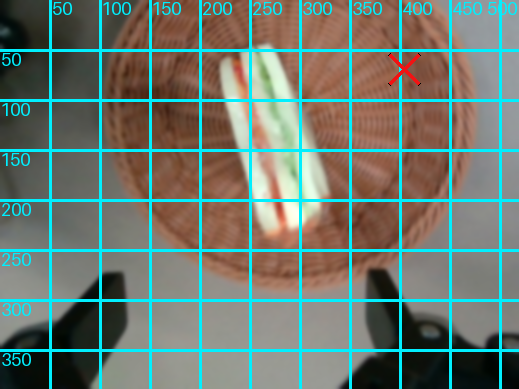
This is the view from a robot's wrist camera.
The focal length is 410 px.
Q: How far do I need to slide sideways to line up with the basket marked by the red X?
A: Should be 101 mm to the right.
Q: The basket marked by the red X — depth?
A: That's 349 mm.
